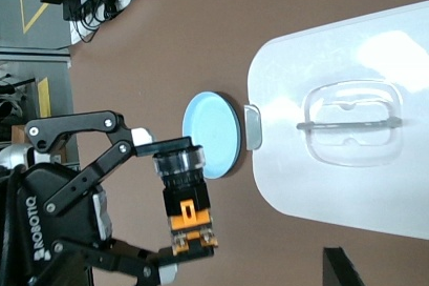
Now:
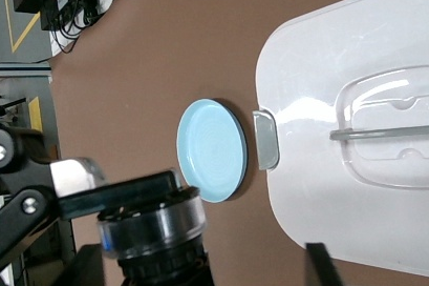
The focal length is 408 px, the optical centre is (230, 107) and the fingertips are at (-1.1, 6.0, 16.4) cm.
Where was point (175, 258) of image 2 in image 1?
[190, 177]
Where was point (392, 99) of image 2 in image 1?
[341, 102]
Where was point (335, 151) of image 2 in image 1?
[301, 138]
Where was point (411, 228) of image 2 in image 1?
[348, 194]
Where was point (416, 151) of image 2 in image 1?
[354, 140]
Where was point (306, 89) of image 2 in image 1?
[284, 91]
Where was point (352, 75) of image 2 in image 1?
[316, 83]
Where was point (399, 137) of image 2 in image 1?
[343, 129]
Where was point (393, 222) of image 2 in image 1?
[337, 189]
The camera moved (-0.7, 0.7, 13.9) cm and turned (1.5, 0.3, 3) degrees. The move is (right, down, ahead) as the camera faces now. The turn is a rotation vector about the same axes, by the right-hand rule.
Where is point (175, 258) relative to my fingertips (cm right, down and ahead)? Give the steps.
Same point in image 1: (190, 177)
Lens distortion: small
Corrected for the turn = (190, 177) rotated by (-1.5, -0.3, -3) degrees = (192, 190)
Parallax in y = 190 - 258 = -68 px
Pixels from centre = 190 - 107 = 83 px
Depth = (focal length * move down - pixels from centre * move ahead) / parallax = (408 * 0.7 - 83 * 13.9) / (-68) = (285.6 - 1153.7) / (-68) = -868.1 / (-68) = 12.8 cm
Right of the camera = (x - centre x) * depth / focal length = (175 - 230) * 12.8 / 408 = -1.7 cm
Down from the camera = (y - centre y) * depth / focal length = (258 - 107) * 12.8 / 408 = 4.7 cm
Offset = (right, down, depth) - fingertips = (-1.7, 4.7, 12.8) - (-1.1, 6.0, 16.4) = (-0.6, -1.3, -3.6) cm
Would the fingertips close on that exact spot? maybe
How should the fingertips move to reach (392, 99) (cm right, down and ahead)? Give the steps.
Same point in image 1: (341, 102)
Lens distortion: small
Corrected for the turn = (341, 102) rotated by (-1.5, -0.3, -3) degrees = (339, 107)
Parallax in x = 339 - 392 = -53 px
Pixels from centre = 339 - 230 = 109 px
Depth = (focal length * move right - pixels from centre * move ahead) / parallax = (408 * (-0.7) - 109 * 13.9) / (-53) = (-285.6 - 1515.1) / (-53) = -1800.7 / (-53) = 34.0 cm
Right of the camera = (x - centre x) * depth / focal length = (392 - 230) * 34.0 / 408 = 13.5 cm
Down from the camera = (y - centre y) * depth / focal length = (99 - 107) * 34.0 / 408 = -0.7 cm
Offset = (right, down, depth) - fingertips = (13.5, -0.7, 34.0) - (-1.1, 6.0, 16.4) = (14.6, -6.7, 17.6) cm
Would the fingertips close on that exact spot? no
